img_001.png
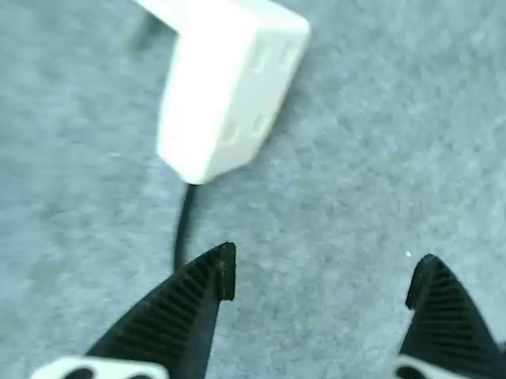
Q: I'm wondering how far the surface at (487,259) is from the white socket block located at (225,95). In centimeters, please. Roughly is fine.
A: 16cm
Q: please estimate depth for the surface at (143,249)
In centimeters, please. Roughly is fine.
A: 15cm
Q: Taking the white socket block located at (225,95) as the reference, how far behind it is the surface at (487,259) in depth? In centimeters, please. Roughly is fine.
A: 8cm
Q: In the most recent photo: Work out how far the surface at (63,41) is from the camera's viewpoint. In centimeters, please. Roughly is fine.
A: 11cm
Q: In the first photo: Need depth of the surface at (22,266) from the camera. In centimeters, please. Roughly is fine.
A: 15cm
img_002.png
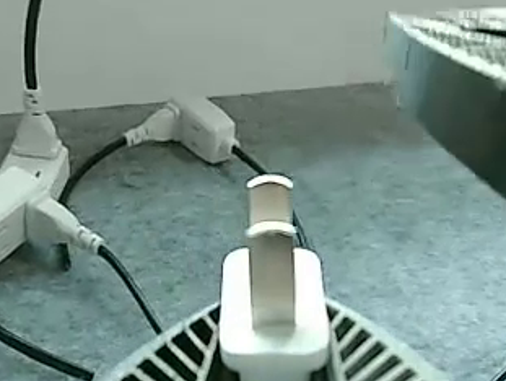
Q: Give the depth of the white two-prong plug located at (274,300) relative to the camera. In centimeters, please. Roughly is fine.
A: 11cm
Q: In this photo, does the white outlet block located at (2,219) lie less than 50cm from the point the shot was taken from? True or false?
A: True
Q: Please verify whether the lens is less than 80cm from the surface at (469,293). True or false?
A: True
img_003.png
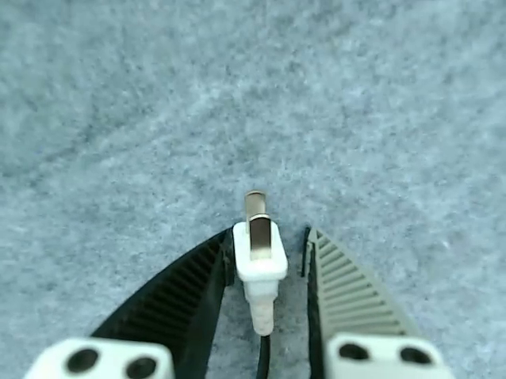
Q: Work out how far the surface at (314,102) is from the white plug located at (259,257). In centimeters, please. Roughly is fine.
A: 5cm
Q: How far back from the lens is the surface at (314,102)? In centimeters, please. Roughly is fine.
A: 10cm
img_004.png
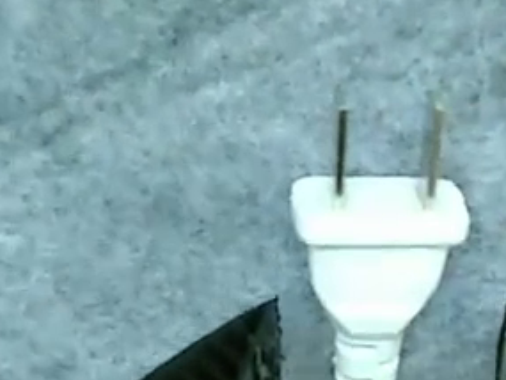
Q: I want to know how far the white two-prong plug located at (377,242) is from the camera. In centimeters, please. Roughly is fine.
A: 11cm
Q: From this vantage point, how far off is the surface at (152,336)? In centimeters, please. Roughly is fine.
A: 13cm
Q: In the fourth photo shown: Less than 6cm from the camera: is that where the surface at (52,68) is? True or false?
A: False
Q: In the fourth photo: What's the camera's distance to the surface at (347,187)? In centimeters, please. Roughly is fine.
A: 11cm
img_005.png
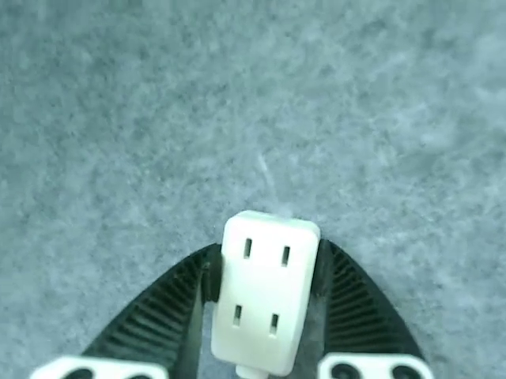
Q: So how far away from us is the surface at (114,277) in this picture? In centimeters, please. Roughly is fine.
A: 14cm
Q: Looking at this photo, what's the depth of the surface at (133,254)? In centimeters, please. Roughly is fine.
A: 14cm
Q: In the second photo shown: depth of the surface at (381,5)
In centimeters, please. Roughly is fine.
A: 58cm
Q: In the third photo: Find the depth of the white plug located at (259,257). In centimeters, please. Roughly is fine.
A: 11cm
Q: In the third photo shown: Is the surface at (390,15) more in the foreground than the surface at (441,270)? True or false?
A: True
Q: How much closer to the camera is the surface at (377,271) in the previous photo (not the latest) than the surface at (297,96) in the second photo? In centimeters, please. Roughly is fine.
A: 46cm
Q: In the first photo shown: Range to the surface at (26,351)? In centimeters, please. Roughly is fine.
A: 18cm
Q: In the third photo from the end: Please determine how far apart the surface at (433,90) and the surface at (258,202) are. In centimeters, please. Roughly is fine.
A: 6cm
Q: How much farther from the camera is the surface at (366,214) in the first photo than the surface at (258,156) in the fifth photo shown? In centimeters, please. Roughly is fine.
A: 4cm
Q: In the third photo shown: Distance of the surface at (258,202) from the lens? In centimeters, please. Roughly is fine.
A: 11cm
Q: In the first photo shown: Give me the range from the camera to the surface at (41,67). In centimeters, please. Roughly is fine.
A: 11cm
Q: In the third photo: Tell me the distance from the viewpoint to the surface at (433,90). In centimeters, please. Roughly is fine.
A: 10cm
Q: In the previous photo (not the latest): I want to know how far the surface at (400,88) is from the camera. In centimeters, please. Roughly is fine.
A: 11cm
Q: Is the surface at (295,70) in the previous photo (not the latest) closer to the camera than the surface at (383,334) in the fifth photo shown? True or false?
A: False
